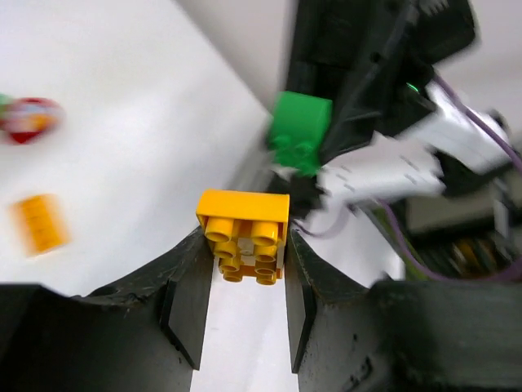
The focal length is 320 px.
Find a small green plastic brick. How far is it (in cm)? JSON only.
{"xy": [302, 116], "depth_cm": 18.5}
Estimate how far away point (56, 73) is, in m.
0.466
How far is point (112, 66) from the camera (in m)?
0.537
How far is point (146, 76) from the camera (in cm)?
58.1
